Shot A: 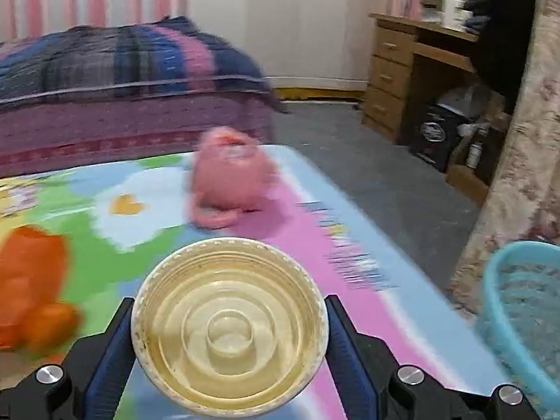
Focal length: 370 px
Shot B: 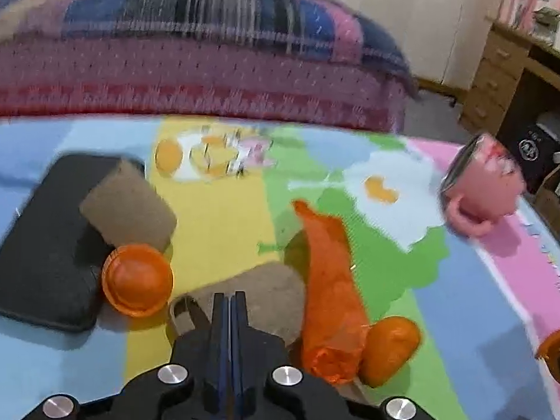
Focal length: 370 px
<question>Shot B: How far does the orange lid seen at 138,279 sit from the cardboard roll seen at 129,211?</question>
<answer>0.04 meters.</answer>
